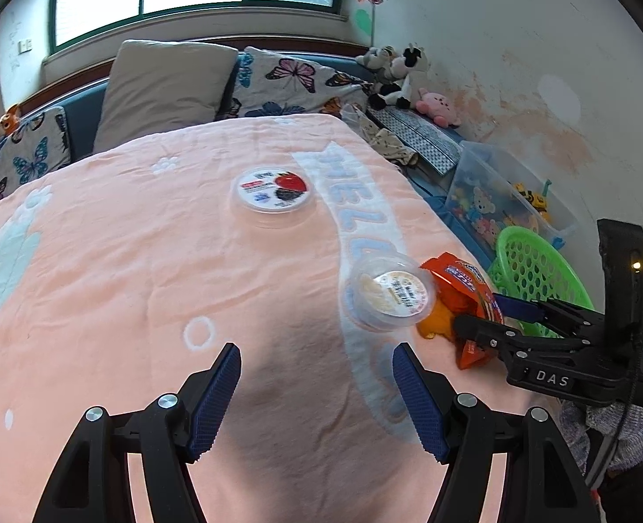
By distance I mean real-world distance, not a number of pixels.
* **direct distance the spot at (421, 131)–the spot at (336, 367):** 109cm
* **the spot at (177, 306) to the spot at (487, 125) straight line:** 122cm
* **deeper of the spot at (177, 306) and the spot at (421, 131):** the spot at (421, 131)
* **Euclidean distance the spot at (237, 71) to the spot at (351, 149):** 84cm
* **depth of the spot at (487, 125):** 88cm
